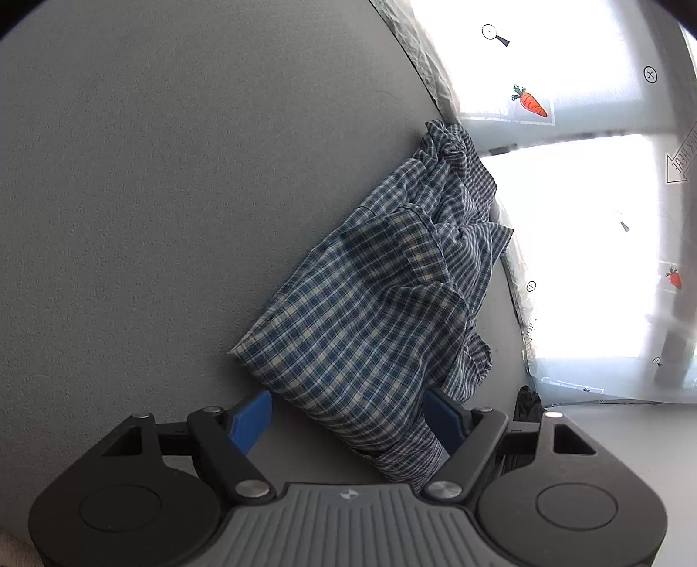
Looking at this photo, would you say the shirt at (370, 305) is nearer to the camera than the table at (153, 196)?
no
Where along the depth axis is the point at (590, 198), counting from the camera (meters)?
about 0.449 meters
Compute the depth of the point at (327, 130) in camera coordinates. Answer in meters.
about 0.289 meters
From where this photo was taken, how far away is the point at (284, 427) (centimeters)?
about 24.6 centimeters
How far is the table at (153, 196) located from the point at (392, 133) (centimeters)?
about 32.1 centimeters
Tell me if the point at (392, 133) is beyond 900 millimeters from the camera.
no
